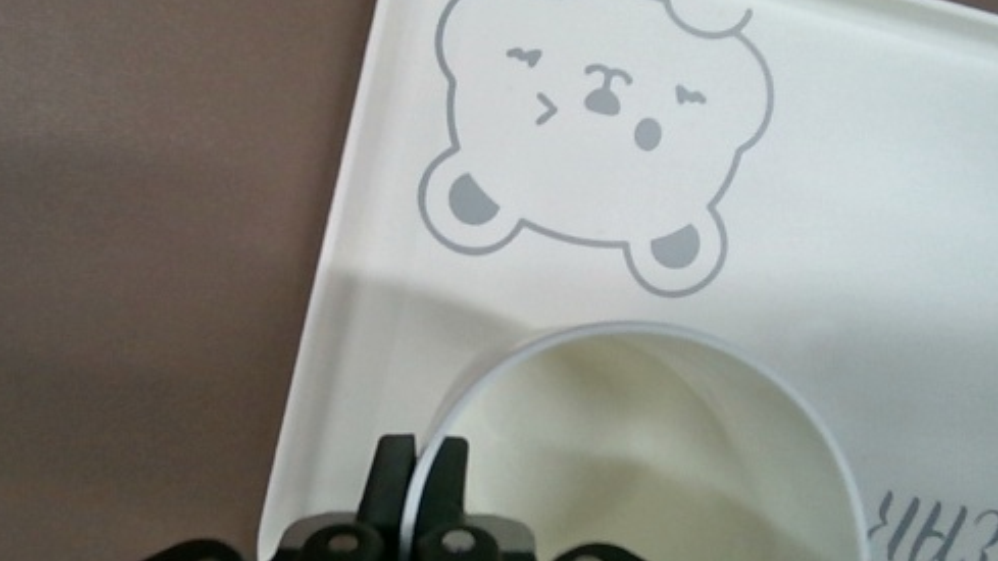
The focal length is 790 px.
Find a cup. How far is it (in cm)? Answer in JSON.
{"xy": [641, 437], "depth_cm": 20.1}
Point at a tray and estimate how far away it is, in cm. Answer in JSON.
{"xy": [629, 117], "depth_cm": 23.4}
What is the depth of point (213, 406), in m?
0.223
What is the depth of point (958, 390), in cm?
24.7
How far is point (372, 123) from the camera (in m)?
0.223
